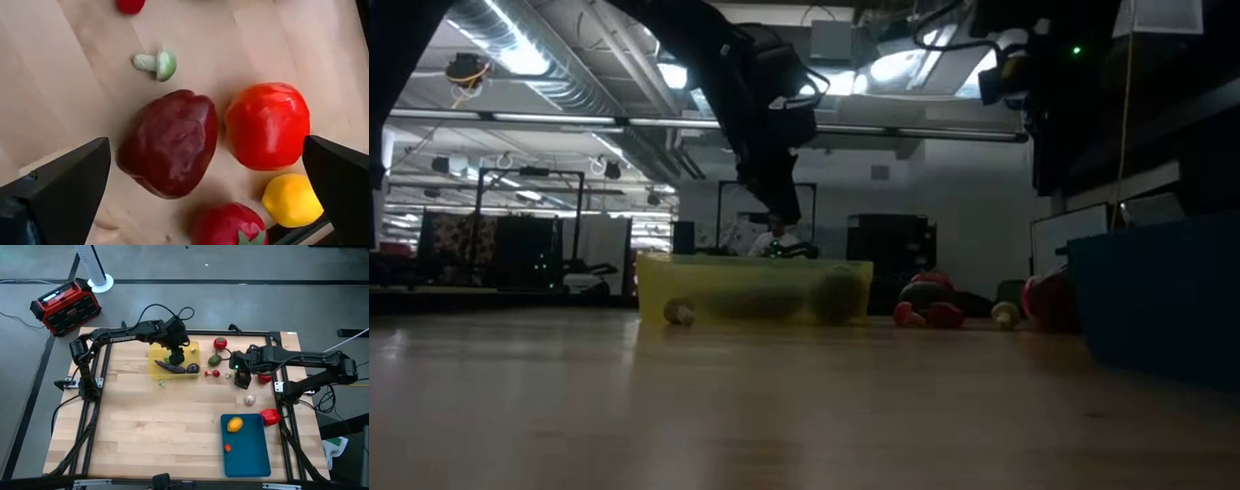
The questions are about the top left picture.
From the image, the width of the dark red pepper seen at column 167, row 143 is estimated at 6 centimeters.
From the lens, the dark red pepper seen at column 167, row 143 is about 19 centimeters away.
